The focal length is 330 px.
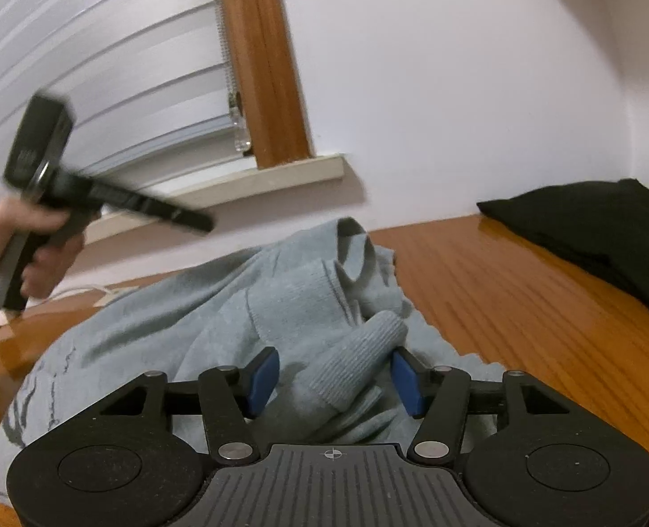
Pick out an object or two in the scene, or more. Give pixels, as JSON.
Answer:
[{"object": "coarser ribbed cuff", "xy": [353, 355]}]

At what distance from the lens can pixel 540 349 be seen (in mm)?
192

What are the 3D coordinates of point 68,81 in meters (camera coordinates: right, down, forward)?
(-0.473, -0.347, 0.439)

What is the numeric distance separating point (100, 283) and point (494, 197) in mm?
644

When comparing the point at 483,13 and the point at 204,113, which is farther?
the point at 204,113

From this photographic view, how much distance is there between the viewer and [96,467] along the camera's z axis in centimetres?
4.5

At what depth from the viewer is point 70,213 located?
0.687 feet

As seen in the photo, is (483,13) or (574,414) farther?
(483,13)

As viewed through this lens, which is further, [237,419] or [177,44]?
[177,44]

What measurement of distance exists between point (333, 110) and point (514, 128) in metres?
0.251

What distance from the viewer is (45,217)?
201 mm

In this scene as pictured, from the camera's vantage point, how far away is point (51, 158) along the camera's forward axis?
0.669 ft

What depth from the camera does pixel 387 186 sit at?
0.446 metres

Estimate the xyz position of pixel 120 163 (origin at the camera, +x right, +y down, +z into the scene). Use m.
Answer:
(-0.342, -0.173, 0.491)

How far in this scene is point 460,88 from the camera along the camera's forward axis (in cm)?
39.1

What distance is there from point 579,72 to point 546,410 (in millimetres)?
547

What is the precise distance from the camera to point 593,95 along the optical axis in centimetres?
36.4

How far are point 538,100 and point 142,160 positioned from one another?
618 mm
